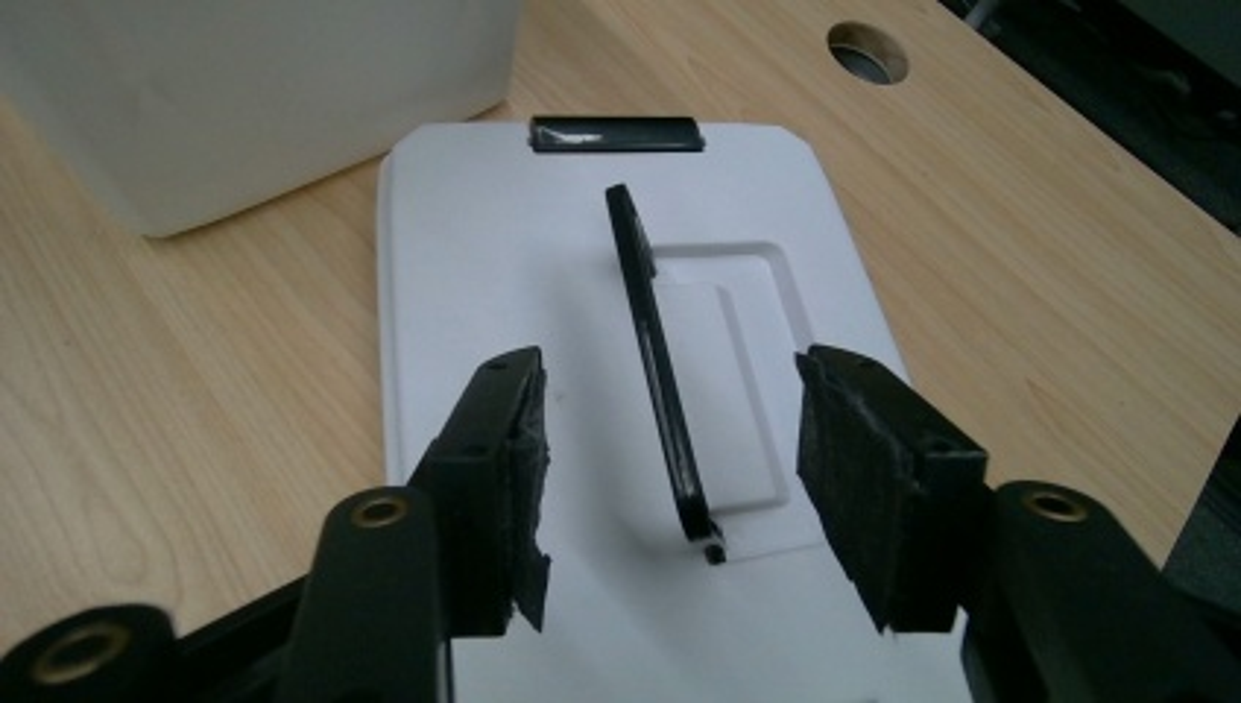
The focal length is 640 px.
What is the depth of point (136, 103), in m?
0.176
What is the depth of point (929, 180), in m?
0.318
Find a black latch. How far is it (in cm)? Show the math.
Pixel: (616, 133)
Edge pixels: (531, 133), (698, 133)
Size in the image = 698 - 531 = 167 px
Actual size ≈ 6.8 cm
Distance from the camera = focal length * actual size / size in the image = 640 * 6.8 / 167 = 26.1 cm
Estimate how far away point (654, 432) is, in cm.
20.0
